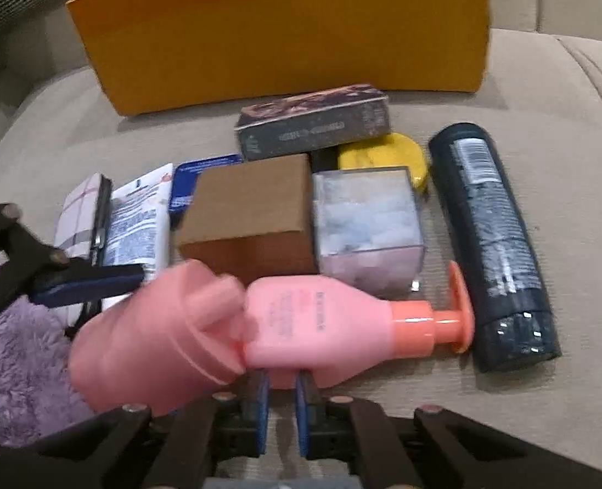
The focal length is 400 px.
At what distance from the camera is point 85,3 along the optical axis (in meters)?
0.25

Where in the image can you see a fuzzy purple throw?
(17, 378)

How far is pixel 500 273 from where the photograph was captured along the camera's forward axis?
0.18 m

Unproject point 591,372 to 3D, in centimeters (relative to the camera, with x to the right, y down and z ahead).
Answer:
(15.9, 6.4, 17.8)

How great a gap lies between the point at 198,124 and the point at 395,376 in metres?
0.26

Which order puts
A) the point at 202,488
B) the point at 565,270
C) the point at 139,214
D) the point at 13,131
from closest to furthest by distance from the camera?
the point at 202,488
the point at 565,270
the point at 139,214
the point at 13,131

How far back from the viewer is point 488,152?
0.23m

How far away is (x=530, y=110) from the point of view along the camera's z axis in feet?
1.01

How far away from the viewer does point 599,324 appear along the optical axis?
7.65 inches

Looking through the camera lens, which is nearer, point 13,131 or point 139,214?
point 139,214

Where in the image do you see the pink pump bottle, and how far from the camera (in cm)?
(319,334), 16.7 cm

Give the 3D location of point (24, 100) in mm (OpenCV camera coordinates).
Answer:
(-407, -229, 500)

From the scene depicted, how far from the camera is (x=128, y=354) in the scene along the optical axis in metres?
0.15

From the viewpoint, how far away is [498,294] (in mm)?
180

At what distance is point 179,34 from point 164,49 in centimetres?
1.9

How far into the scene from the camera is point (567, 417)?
0.548 feet

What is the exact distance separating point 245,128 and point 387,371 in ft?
0.56

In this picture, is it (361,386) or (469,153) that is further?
(469,153)

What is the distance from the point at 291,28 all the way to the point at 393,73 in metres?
0.09
